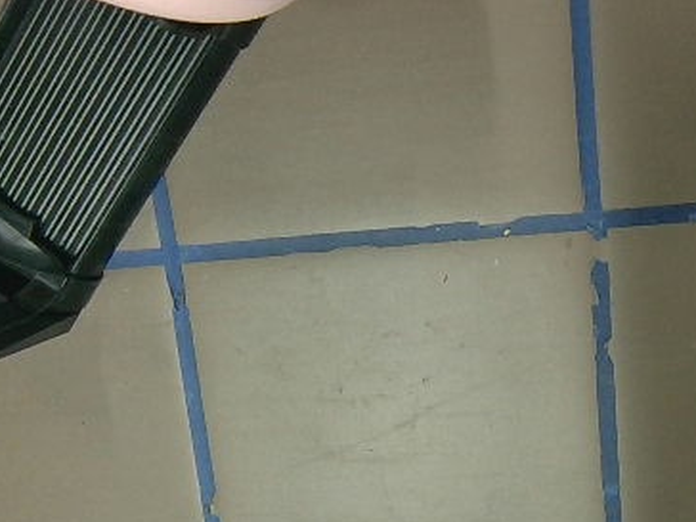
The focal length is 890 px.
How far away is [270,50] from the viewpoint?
494 millimetres

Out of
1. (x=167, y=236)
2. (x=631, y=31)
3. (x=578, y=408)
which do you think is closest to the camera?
(x=631, y=31)

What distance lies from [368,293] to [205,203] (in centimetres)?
10.4

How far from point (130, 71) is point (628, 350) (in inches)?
12.01

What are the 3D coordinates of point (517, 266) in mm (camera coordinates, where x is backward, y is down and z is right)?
(-481, 3, 93)

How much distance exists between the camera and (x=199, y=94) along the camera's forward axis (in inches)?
19.47

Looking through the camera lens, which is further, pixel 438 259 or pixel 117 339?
pixel 117 339

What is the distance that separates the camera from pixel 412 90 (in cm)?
48.1

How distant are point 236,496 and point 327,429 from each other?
0.073m

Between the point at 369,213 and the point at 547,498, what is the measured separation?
19.3cm

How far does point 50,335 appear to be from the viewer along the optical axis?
1.725 ft

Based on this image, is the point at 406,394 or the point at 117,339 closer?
the point at 406,394

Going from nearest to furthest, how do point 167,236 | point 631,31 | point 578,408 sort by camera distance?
point 631,31 → point 578,408 → point 167,236

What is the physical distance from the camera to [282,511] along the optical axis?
0.533m

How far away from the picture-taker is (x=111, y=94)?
1.629ft

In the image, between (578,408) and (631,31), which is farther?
(578,408)

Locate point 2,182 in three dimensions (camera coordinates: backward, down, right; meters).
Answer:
(-0.521, -0.042, -0.189)

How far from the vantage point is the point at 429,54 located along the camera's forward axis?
1.562ft

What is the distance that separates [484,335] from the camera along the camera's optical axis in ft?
1.609

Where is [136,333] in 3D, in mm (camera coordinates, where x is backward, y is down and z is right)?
(-536, 43, -123)

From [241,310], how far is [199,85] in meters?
0.126

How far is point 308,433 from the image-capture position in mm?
522
